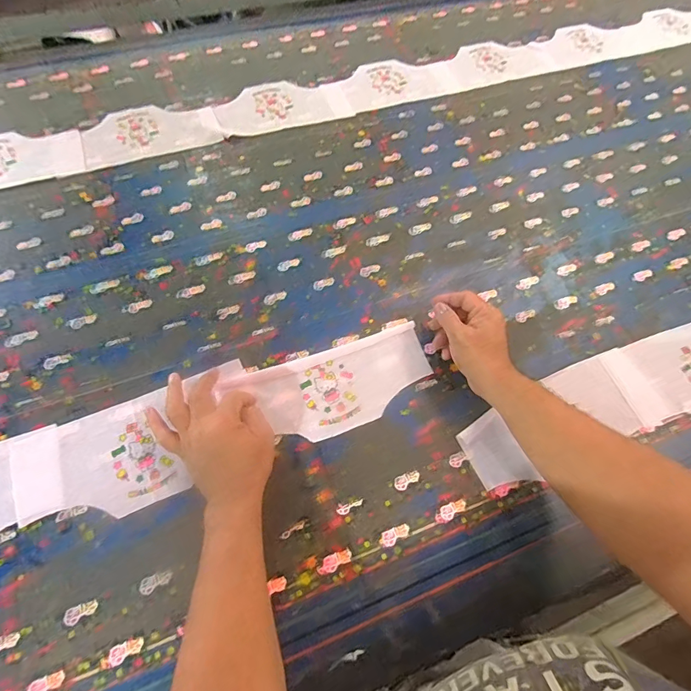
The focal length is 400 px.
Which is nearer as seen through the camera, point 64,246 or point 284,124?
point 64,246

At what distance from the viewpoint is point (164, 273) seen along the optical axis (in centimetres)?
60.4

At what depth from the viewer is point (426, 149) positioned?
0.744 metres

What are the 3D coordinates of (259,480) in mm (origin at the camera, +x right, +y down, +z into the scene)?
(-94, 147, 432)

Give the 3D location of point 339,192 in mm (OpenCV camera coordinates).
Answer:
(-11, -264, 686)

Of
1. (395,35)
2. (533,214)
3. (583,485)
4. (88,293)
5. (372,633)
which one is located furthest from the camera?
(395,35)

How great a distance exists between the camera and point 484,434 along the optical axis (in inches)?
20.14

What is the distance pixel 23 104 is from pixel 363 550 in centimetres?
99.4

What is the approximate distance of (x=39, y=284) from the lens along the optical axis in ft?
1.929

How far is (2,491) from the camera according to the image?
461mm

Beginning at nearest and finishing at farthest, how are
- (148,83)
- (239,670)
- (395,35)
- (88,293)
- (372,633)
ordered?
(239,670) < (372,633) < (88,293) < (148,83) < (395,35)

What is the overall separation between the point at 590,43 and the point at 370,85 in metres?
0.564

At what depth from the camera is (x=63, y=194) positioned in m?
0.662

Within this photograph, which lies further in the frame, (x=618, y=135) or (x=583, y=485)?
(x=618, y=135)

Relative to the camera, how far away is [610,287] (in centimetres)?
62.9

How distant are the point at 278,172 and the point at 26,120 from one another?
1.617ft

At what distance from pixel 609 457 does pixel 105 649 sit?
540 millimetres

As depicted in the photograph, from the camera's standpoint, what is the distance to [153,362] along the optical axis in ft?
1.767

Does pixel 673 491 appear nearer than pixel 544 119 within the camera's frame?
Yes

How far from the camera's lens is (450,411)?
0.525 m

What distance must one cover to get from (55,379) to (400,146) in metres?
0.683

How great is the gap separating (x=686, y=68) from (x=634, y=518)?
3.583 feet

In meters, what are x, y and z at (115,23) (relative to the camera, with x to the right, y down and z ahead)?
(-0.517, -0.726, 0.893)
